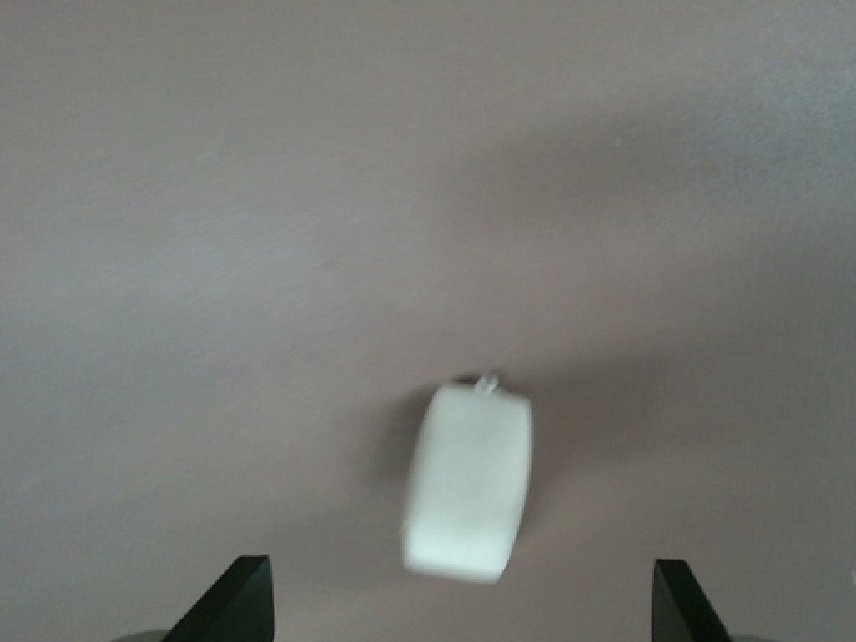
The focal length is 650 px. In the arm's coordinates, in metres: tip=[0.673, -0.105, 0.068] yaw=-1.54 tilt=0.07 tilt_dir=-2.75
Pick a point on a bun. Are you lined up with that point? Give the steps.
Bun: at (468, 481)
Going straight down, the gripper lands at: (467, 524)
Gap right in the picture: about 0.000 m
Gap up in the picture: about 0.014 m
Picture right, in the arm's axes = (cos(yaw), sin(yaw)) = (cos(-1.54), sin(-1.54)) = (0.031, -1.000)
Picture up, in the arm's axes = (-sin(yaw), cos(yaw)) = (1.000, 0.031)
Move = gap right * picture right + gap up * picture up = 0.000 * (0.031, -1.000) + 0.014 * (1.000, 0.031) = (0.014, 0.000) m
Target = tip + move = (0.673, -0.105) + (0.014, 0.000) = (0.687, -0.105) m
Distance to move = sqrt(0.014^2 + 0.000^2) = 0.014 m
Lined up (within 0.02 m)? 0.014 < 0.02, so yes
